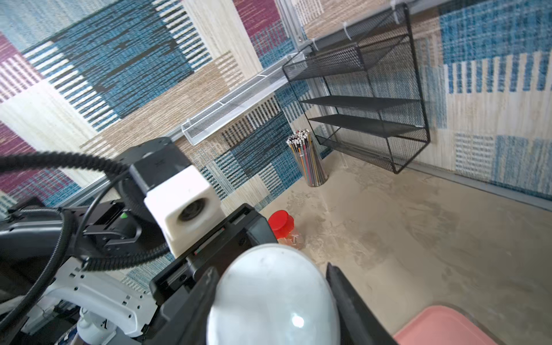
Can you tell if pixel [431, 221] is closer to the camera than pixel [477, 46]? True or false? false
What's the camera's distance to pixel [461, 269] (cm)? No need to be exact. about 35 centimetres
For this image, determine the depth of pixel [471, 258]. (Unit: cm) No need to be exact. about 35 centimetres
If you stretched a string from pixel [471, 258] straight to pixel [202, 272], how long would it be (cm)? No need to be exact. about 47 centimetres
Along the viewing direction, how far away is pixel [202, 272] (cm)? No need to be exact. about 15 centimetres
